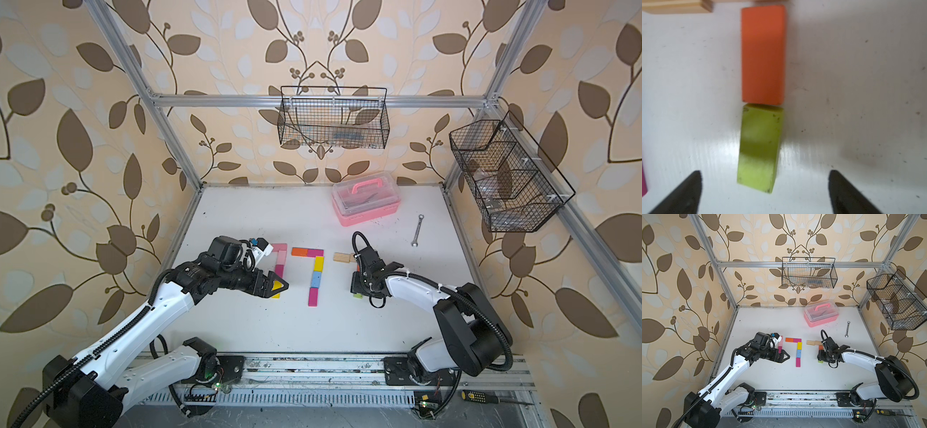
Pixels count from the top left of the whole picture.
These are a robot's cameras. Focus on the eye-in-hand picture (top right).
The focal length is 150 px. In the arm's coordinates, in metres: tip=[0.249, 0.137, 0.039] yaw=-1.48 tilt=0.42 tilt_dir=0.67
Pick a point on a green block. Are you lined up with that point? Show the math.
Green block: at (759, 147)
Where the gripper would land: (770, 164)
Offset right in the image ≈ -0.009 m
Offset up in the image ≈ 0.012 m
Image right, in the arm's axes = (cos(yaw), sin(yaw)) = (cos(-1.48), sin(-1.48)) = (0.091, -0.996)
Image up, in the arm's axes = (-sin(yaw), cos(yaw)) = (0.996, 0.091)
Move = offset right × image right + offset up × image up = -0.009 × (0.091, -0.996) + 0.012 × (0.996, 0.091) = (0.011, 0.010) m
Goal = tip + move = (0.249, 0.137) + (0.011, 0.010) = (0.260, 0.147) m
Length of the move = √(0.011² + 0.010²) = 0.015 m
Lined up (within 0.02 m)? 0.015 < 0.02, so yes
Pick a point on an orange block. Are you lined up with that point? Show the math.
Orange block: at (762, 55)
Where the gripper would land: (770, 164)
Offset right in the image ≈ -0.006 m
Offset up in the image ≈ 0.076 m
Image right, in the arm's axes = (cos(yaw), sin(yaw)) = (cos(-1.48), sin(-1.48)) = (0.091, -0.996)
Image up, in the arm's axes = (-sin(yaw), cos(yaw)) = (0.996, 0.091)
Move = offset right × image right + offset up × image up = -0.006 × (0.091, -0.996) + 0.076 × (0.996, 0.091) = (0.075, 0.013) m
Goal = tip + move = (0.249, 0.137) + (0.075, 0.013) = (0.324, 0.150) m
Length of the move = √(0.075² + 0.013²) = 0.076 m
Lined up (within 0.02 m)? 0.076 ≥ 0.02, so no
